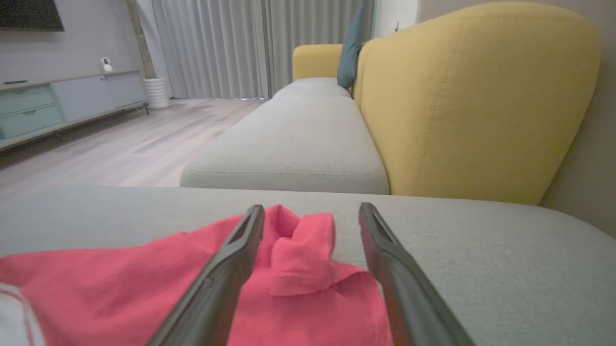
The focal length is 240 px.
Input: Please determine how far apart point (x=355, y=95) and point (x=140, y=159) are. Use mm.
Output: 1514
Input: Verify: point (x=140, y=159) has smaller depth from the camera than the shirt @ (x=298, y=269). (Y/N)
Output: N
Input: how about point (x=327, y=253), is it farther than 400 millimetres from the camera
(Y/N)
Output: N
Input: What's the distance from my viewpoint to point (x=88, y=30) (mm)?
Output: 2343
Input: I'd like the distance from the camera to point (x=184, y=36). Use mm.
Output: 3350
Input: Between point (x=228, y=279) and point (x=211, y=151), which is further from where the shot was taken?
Output: point (x=211, y=151)
Input: What distance separates point (x=88, y=30) from the shirt @ (x=298, y=269) (mm)?
Output: 3613
